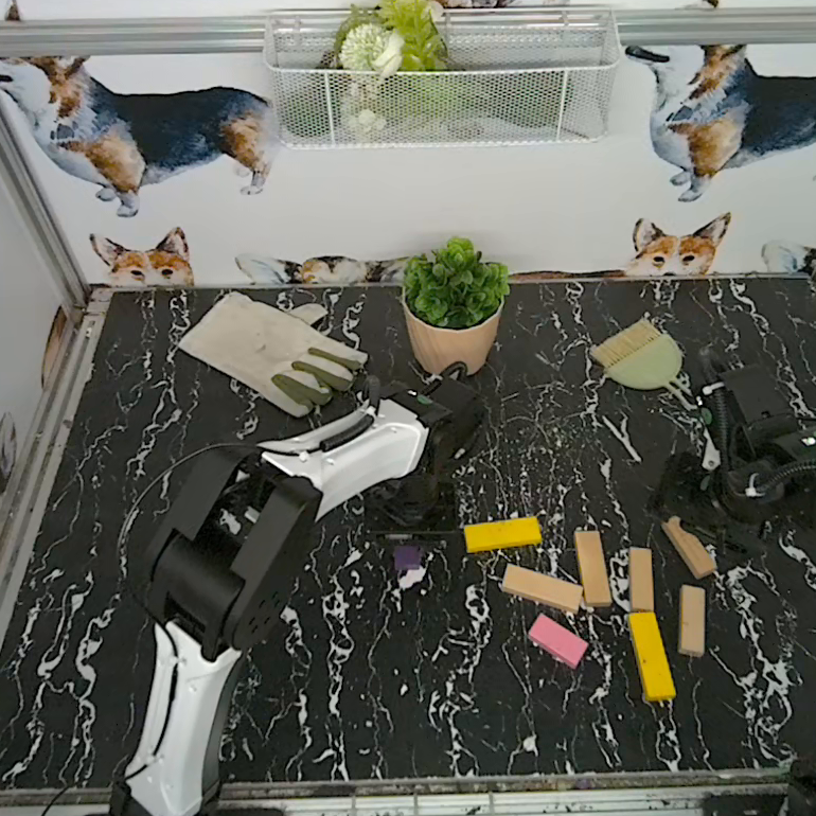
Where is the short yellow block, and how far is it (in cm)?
(493, 535), 95.7 cm
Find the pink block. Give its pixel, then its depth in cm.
(553, 639), 87.6 cm
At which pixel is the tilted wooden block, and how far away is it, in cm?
(565, 592), 91.3 cm
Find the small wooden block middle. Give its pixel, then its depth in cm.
(640, 562), 93.5 cm
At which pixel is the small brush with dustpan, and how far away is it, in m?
(642, 356), 1.142 m
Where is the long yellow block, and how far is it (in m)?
(655, 676), 0.852 m
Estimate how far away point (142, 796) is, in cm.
63.8
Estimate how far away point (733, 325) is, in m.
1.191
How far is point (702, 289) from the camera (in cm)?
123.5
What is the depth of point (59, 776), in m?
0.800
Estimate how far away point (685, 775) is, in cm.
81.3
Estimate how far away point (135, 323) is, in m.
1.206
